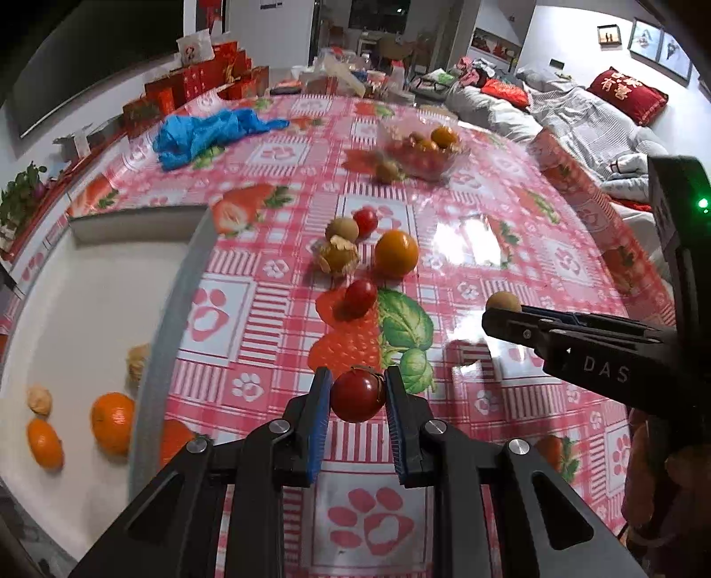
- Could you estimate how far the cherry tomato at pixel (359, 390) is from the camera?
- Maybe 0.104 meters.
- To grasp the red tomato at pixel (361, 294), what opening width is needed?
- Somewhere near 0.021 meters.
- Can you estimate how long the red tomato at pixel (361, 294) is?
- About 0.029 meters.
